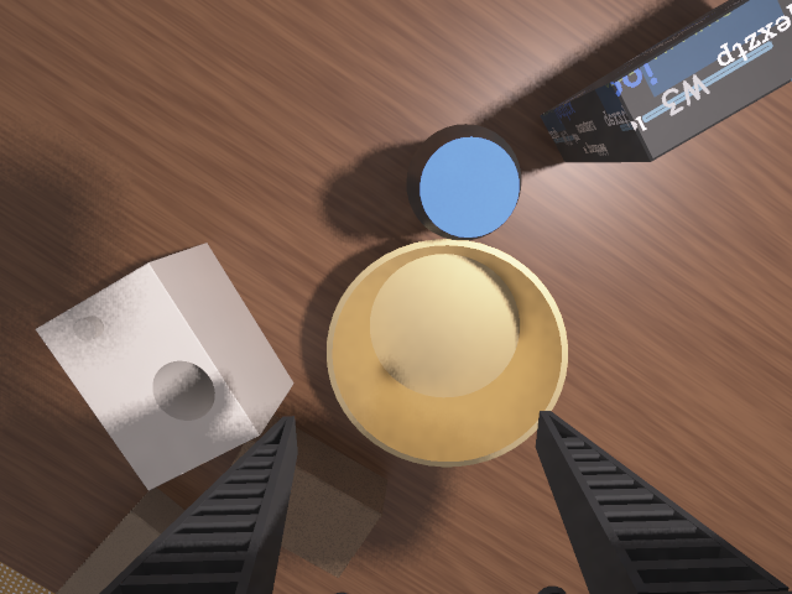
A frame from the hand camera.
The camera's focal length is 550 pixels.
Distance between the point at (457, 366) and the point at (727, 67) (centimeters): 19.2
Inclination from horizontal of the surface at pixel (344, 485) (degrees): 89
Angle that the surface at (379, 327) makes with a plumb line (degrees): 90
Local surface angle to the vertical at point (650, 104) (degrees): 90
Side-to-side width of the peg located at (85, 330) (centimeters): 1.0
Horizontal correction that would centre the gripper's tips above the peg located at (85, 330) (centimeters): 15.3
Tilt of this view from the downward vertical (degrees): 14
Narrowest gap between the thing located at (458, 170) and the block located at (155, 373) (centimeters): 11.6
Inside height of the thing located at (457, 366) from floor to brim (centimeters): 4.9
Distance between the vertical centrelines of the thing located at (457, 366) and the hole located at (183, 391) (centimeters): 12.4
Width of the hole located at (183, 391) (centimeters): 3.0
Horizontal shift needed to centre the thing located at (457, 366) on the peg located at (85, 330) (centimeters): 16.3
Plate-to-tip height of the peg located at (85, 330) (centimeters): 0.6
